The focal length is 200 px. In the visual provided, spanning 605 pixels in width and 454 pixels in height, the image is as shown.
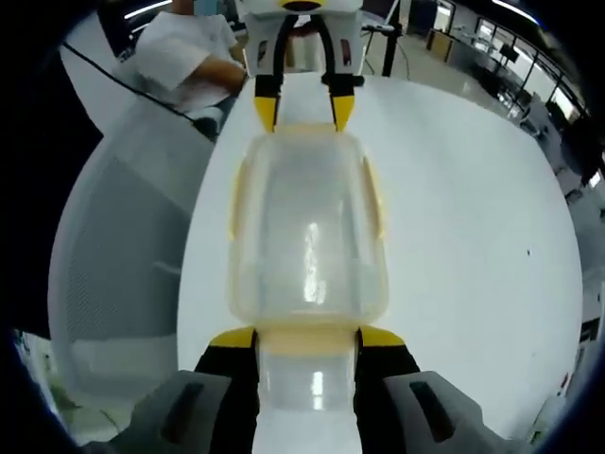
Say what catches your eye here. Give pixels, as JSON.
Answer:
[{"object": "white sleeve", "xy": [180, 52]}]

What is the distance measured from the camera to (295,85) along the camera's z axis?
372mm

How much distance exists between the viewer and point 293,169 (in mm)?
202

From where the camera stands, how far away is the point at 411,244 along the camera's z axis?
0.22 m

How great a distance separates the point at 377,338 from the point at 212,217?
0.808ft

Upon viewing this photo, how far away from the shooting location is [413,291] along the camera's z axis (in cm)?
20.2

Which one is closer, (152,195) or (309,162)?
(309,162)

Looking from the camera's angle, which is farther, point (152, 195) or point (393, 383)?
point (152, 195)

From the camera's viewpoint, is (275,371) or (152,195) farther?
(152,195)

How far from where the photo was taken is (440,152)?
0.28 m

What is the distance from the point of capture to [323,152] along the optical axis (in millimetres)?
207

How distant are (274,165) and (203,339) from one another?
0.22m

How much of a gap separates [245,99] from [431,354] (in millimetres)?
559

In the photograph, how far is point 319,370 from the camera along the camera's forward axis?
0.18 meters

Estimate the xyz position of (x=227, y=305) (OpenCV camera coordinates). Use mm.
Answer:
(-91, 85, 210)

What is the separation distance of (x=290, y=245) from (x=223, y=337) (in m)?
0.10

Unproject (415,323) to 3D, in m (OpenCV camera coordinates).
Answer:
(0.126, 0.105, 0.188)

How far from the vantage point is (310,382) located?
0.17 m
